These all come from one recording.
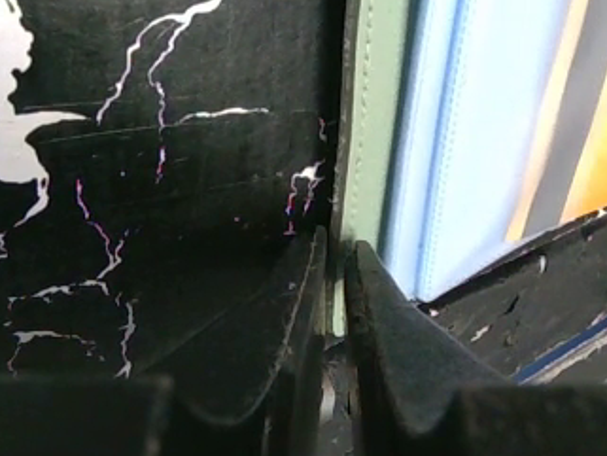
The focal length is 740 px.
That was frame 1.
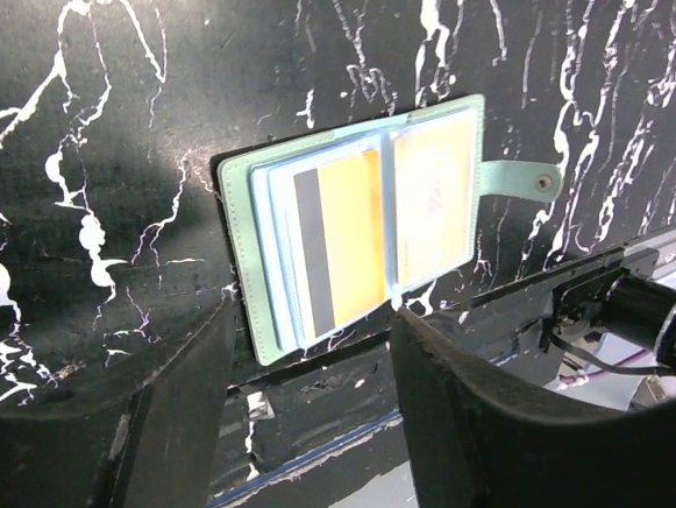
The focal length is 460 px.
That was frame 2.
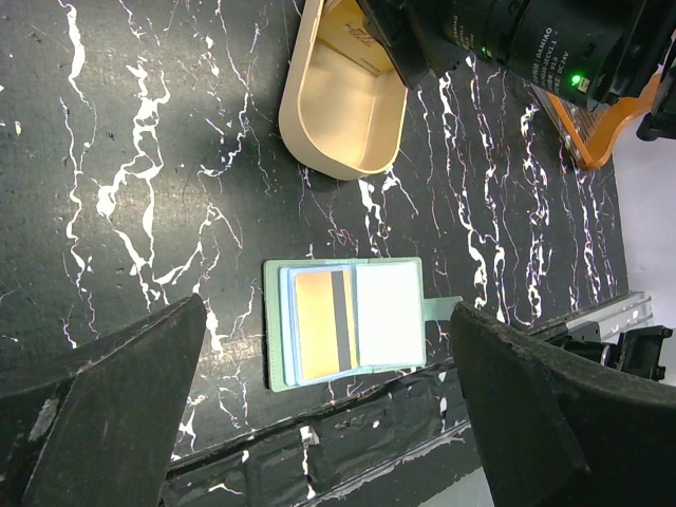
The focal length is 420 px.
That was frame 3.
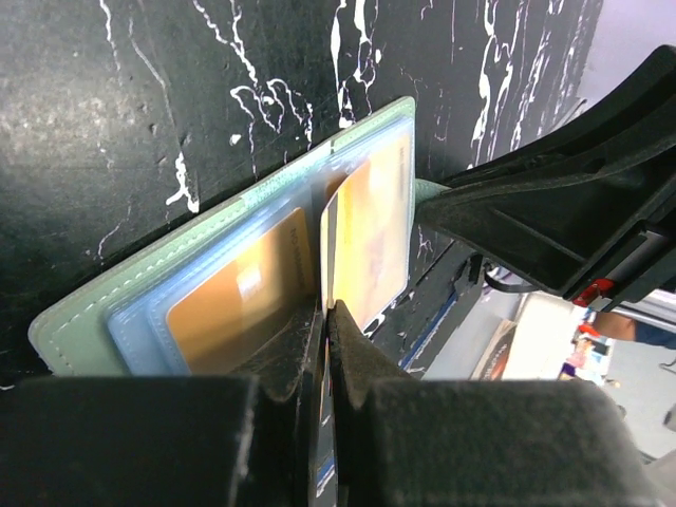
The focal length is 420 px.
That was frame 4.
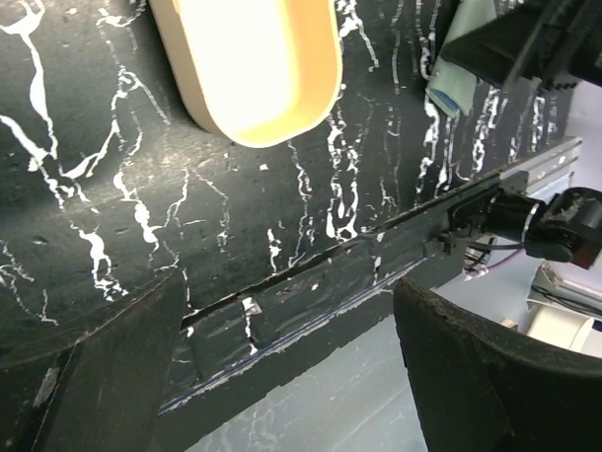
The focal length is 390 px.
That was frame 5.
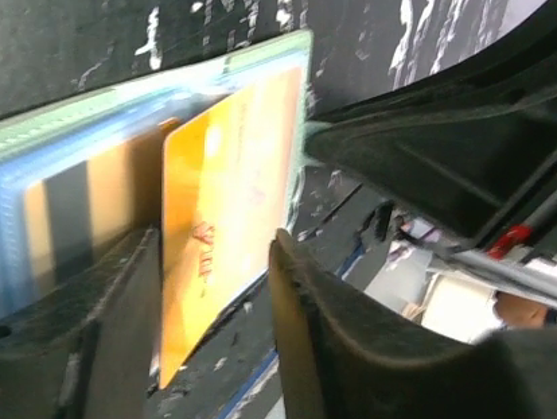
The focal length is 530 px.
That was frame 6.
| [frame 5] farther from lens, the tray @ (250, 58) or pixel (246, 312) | pixel (246, 312) |
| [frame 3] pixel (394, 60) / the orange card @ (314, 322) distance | 204 mm |
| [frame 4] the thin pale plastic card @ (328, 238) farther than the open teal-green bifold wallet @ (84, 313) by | 55 mm |
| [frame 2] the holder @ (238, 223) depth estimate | 189 mm |
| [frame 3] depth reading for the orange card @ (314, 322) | 342 mm |
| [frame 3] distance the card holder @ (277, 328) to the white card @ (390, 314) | 110 mm |
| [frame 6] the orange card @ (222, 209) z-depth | 175 mm |
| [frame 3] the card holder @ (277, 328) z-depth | 330 mm |
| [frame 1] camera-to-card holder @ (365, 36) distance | 116 mm |
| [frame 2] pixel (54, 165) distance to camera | 147 mm |
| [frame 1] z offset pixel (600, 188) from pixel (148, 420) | 149 mm |
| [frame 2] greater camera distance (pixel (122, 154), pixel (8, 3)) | pixel (122, 154) |
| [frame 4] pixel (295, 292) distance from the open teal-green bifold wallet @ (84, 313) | 69 mm |
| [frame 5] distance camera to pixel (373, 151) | 370 mm |
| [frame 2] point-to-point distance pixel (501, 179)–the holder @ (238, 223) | 171 mm |
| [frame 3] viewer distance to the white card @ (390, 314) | 381 mm |
